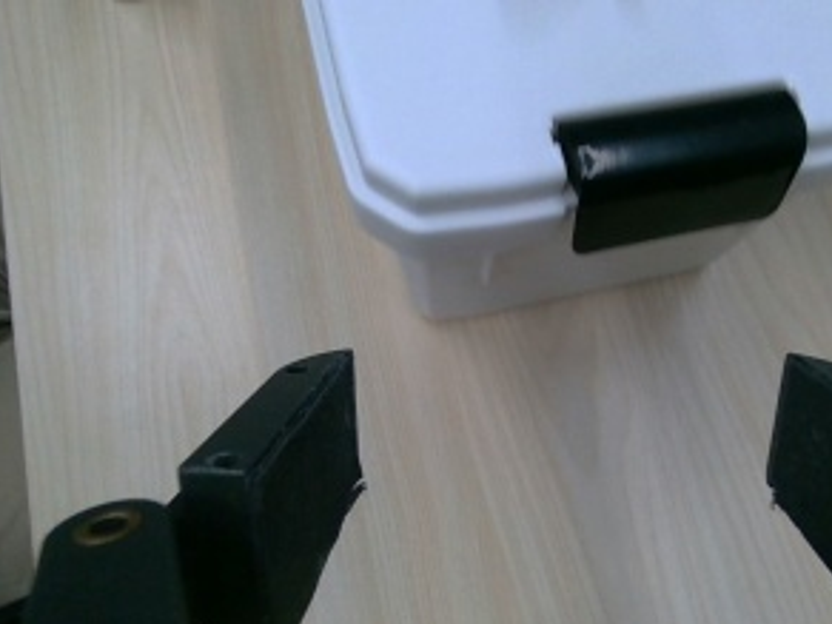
Determine the physical width of the black latch at <688, 166>. Use cm. Answer in a sentence.
Answer:
I'd say 3.6 cm.
Depth reading at the white bin lid? Use cm. Tell me briefly.
Answer:
About 16.3 cm from the camera.
Tell me the distance between the camera and the black latch at <688, 166>. Use cm. Tell me briefly.
Answer:
Estimated at 16.5 cm.
